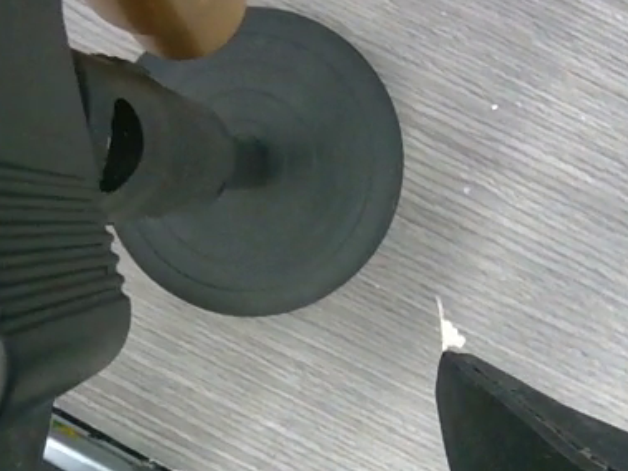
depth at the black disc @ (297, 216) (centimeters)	26
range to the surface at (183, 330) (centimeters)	27
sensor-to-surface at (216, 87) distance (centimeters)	26
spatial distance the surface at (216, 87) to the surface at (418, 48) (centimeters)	7
